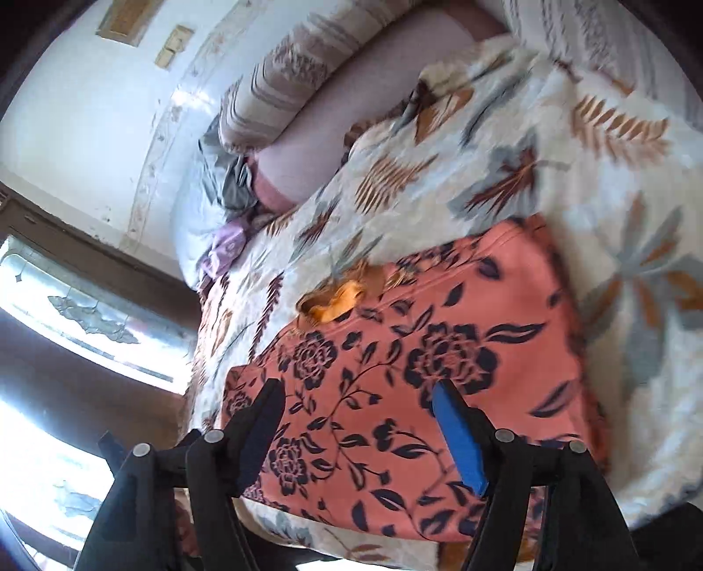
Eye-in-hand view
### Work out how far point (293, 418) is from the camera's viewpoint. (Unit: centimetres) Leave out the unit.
29.7

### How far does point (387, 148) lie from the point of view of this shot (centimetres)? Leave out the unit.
44.3

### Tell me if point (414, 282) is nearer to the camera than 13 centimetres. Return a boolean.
False

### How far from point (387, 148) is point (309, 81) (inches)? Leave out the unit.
8.8

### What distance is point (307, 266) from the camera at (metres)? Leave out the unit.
0.477

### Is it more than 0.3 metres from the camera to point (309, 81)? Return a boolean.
True

